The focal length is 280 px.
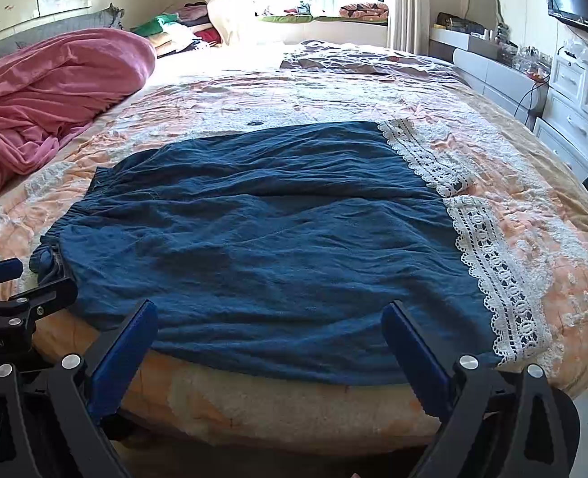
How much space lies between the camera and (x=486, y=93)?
1362mm

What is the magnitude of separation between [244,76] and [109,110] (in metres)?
0.484

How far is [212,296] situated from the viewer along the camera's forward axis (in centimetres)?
19.9

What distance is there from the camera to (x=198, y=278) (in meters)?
0.210

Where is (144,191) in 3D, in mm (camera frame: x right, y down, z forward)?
(-178, -55, 293)

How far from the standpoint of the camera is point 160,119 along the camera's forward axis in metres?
0.556

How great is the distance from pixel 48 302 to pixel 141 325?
84mm

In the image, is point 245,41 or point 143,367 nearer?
point 143,367

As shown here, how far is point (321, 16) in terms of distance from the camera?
2.138 m

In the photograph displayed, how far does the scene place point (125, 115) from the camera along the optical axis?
616 mm

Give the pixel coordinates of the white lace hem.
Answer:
(494, 273)

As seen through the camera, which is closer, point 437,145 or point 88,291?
point 88,291

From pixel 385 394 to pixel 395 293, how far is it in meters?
0.075

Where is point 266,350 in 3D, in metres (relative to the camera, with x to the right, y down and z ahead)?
(-0.017, 0.073, 0.170)

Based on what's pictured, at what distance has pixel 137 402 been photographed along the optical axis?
175mm

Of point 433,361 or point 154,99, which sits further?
point 154,99

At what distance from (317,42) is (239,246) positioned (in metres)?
1.727

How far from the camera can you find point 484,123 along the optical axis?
0.493 metres
